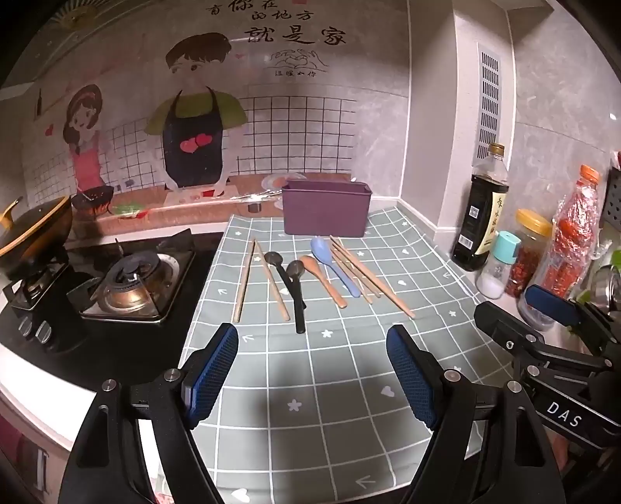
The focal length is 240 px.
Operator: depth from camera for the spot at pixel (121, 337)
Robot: 249 millimetres.
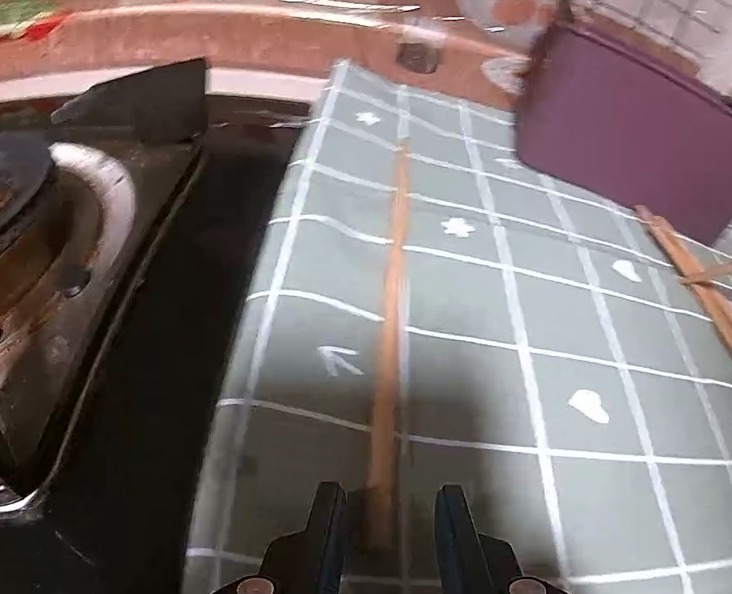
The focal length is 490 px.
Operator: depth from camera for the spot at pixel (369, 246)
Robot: 207 millimetres.
